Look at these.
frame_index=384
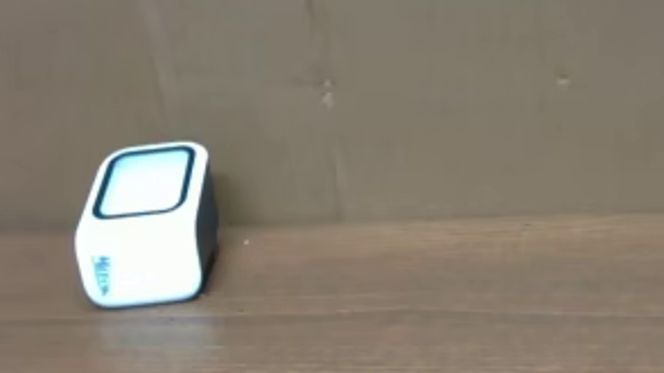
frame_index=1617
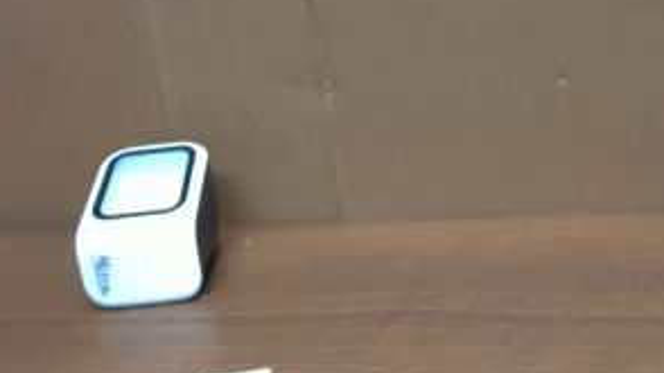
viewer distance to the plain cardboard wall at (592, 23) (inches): 21.2
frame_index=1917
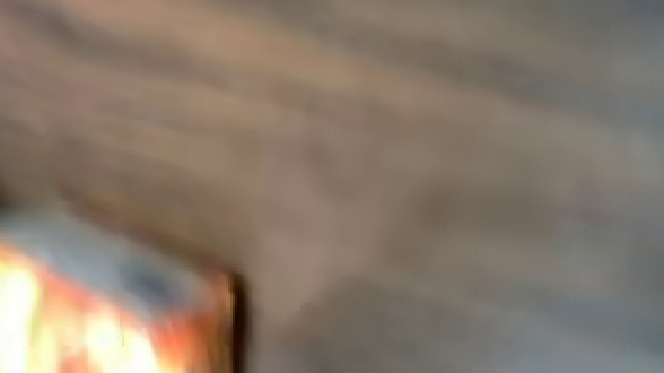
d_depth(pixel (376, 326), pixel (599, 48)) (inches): 1.2
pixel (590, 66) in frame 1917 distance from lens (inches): 3.7
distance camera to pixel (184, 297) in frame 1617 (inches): 21.7
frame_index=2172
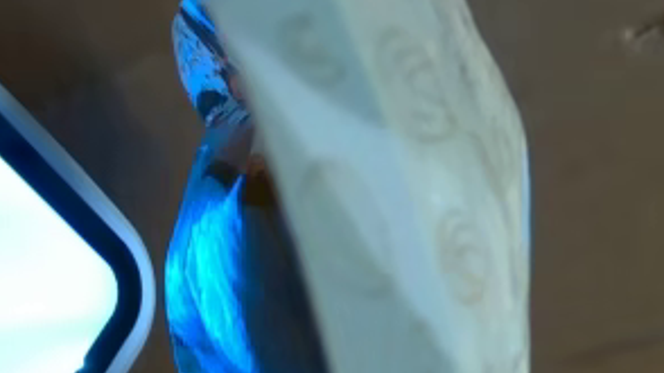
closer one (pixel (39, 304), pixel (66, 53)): pixel (39, 304)
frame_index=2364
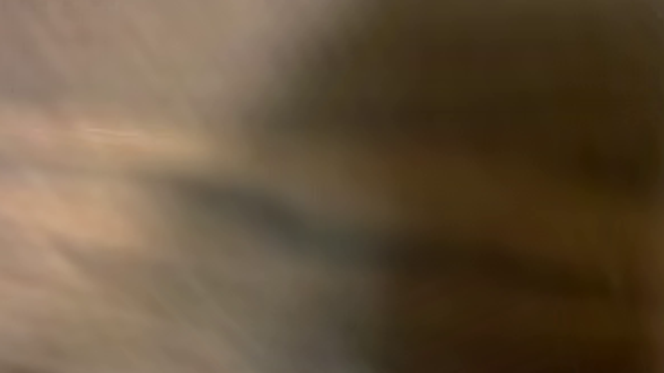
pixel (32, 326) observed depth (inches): 4.5
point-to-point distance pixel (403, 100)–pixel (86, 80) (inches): 1.7
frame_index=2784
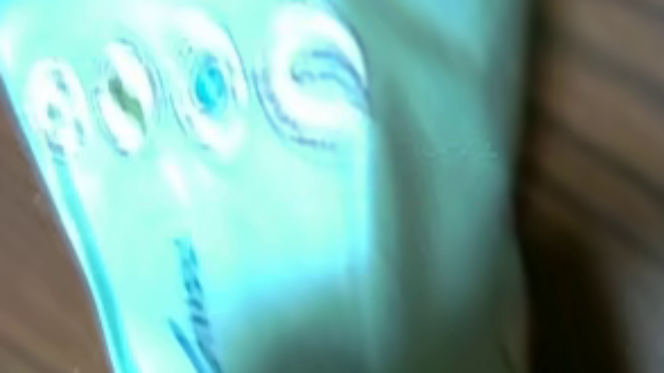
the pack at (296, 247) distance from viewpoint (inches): 2.9
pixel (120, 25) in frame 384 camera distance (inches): 25.3
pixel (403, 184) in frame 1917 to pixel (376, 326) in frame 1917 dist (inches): 1.0
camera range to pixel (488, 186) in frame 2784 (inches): 2.8
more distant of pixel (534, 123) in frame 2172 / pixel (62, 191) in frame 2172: pixel (534, 123) in frame 2172
